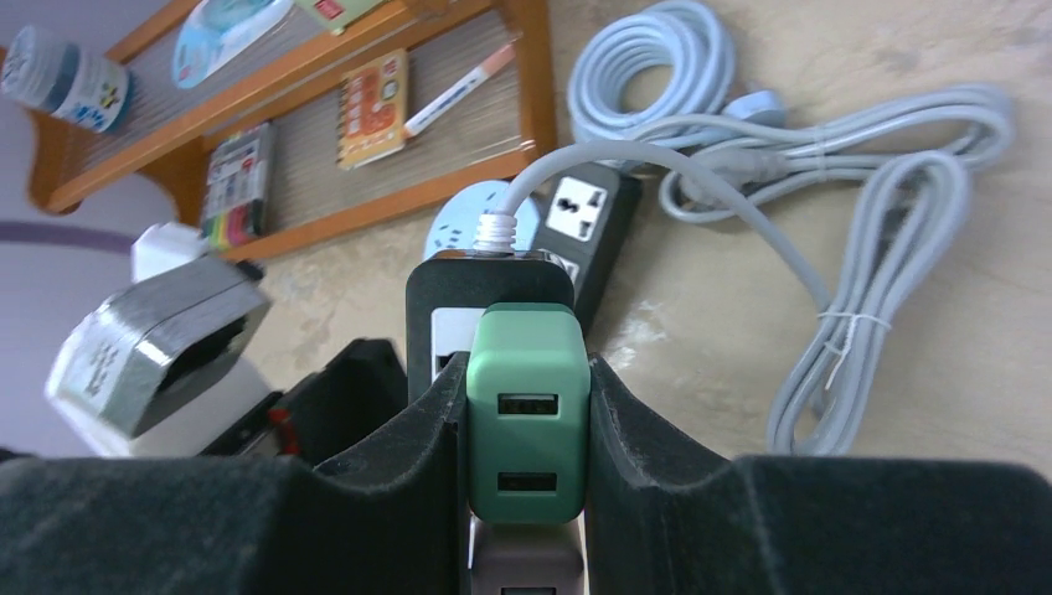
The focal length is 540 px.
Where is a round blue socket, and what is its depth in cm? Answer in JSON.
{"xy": [450, 236], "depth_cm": 42.8}
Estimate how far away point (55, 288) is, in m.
0.612
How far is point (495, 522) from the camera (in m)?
0.116
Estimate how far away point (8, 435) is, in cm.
61.5
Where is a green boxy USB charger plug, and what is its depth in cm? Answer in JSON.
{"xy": [527, 365], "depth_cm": 10.9}
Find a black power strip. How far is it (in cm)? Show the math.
Location: (593, 203)
Edges: (540, 229), (615, 257)
Span in the image = sqrt((615 - 540)^2 + (257 - 229)^2) = 80 px
Actual span: about 5.3 cm
Depth = focal length * actual span / span in the image = 540 * 5.3 / 80 = 35.8 cm
